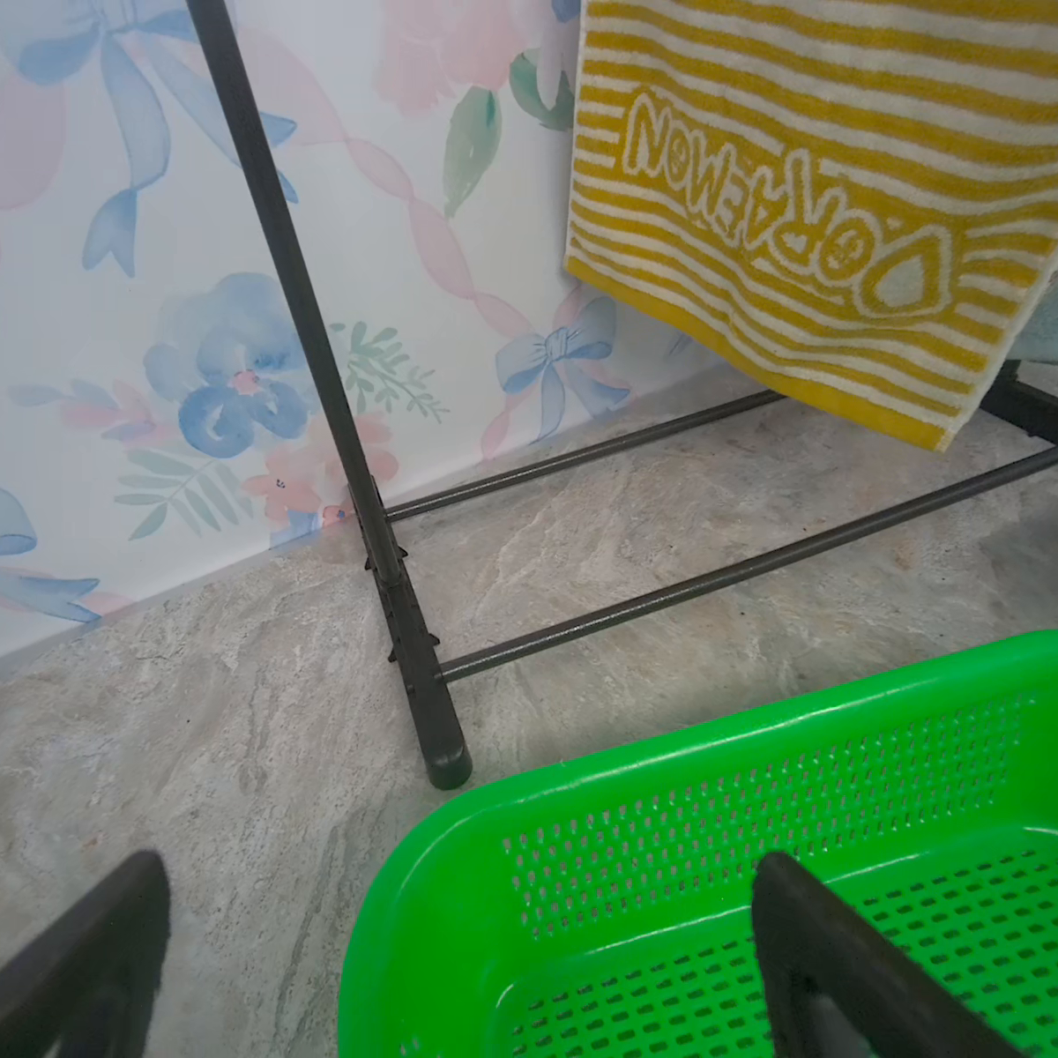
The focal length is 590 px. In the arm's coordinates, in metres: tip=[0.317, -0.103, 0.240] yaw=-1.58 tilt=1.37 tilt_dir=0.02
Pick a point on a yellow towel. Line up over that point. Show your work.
Yellow towel: at (845, 170)
Going straight down, the gripper lands: below the picture
Gap right in the picture ≈ 0.198 m
Gap up in the picture ≈ 0.307 m
Picture right, in the arm's axes = (cos(yaw), sin(yaw)) = (cos(-1.58), sin(-1.58)) = (-0.009, -1.000)
Picture up, in the arm's axes = (-sin(yaw), cos(yaw)) = (1.000, -0.009)
Move = gap right · picture right + gap up · picture up = 0.198 · (-0.009, -1.000) + 0.307 · (1.000, -0.009) = (0.305, -0.201) m
Target = tip + move = (0.317, -0.103) + (0.305, -0.201) = (0.622, -0.304) m
Length of the move = √(0.305² + (-0.201)²) = 0.365 m
Lined up before moving (within 0.02 m)? 0.365 ≥ 0.02, so no
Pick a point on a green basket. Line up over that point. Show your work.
Green basket: at (1057, 799)
Going straight down, the gripper lands: below the picture
Gap right in the picture ≈ 0.245 m
Gap up in the picture ≈ 0.103 m
Picture right, in the arm's axes = (cos(yaw), sin(yaw)) = (cos(-1.58), sin(-1.58)) = (-0.009, -1.000)
Picture up, in the arm's axes = (-sin(yaw), cos(yaw)) = (1.000, -0.009)
Move = gap right · picture right + gap up · picture up = 0.245 · (-0.009, -1.000) + 0.103 · (1.000, -0.009) = (0.101, -0.246) m
Target = tip + move = (0.317, -0.103) + (0.101, -0.246) = (0.418, -0.349) m
Length of the move = √(0.101² + (-0.246)²) = 0.266 m
Lined up before moving (within 0.02 m)? 0.266 ≥ 0.02, so no
